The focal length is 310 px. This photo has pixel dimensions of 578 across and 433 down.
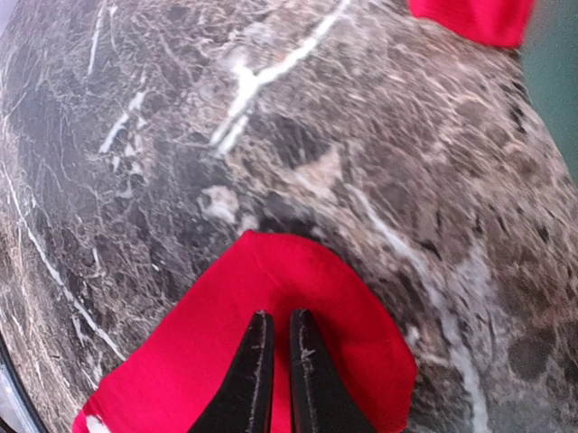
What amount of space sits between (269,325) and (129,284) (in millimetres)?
81

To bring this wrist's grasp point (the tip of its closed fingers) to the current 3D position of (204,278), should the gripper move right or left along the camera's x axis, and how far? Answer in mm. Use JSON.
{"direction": "left", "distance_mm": 28}

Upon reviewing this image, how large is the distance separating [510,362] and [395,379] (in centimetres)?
3.6

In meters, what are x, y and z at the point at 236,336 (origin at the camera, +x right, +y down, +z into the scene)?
(-0.015, 0.041, 0.101)

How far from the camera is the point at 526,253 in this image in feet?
0.214

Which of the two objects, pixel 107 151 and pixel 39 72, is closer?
pixel 107 151

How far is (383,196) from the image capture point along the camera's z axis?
82mm

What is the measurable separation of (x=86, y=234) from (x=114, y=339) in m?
0.056

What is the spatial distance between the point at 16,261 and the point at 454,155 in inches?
11.80

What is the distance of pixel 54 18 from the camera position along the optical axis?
0.577 ft

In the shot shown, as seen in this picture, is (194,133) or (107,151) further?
(107,151)

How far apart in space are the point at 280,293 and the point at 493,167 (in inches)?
2.86

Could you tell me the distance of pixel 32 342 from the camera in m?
0.189

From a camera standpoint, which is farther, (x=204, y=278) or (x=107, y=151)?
(x=107, y=151)

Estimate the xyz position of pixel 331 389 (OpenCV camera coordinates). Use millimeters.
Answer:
(9, 30, 48)

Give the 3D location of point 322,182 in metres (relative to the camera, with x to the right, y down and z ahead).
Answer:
(0.012, -0.010, 0.089)

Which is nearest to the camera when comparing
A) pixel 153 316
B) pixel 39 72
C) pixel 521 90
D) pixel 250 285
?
pixel 521 90

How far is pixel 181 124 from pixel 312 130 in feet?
0.171

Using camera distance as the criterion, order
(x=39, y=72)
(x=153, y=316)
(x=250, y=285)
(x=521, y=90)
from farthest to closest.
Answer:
1. (x=39, y=72)
2. (x=153, y=316)
3. (x=250, y=285)
4. (x=521, y=90)

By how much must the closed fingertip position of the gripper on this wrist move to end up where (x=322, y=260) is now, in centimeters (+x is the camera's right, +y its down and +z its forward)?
(1.1, -1.8, 0.7)

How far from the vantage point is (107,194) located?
13.1 centimetres

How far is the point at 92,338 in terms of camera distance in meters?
0.143

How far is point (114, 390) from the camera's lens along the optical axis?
134 mm

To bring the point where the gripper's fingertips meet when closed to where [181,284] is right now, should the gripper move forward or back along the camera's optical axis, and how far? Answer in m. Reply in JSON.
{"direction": "forward", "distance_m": 0.031}

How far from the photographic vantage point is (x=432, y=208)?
0.077m

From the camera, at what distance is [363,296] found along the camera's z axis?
8.3 centimetres

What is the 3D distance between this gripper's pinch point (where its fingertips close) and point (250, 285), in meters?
0.022
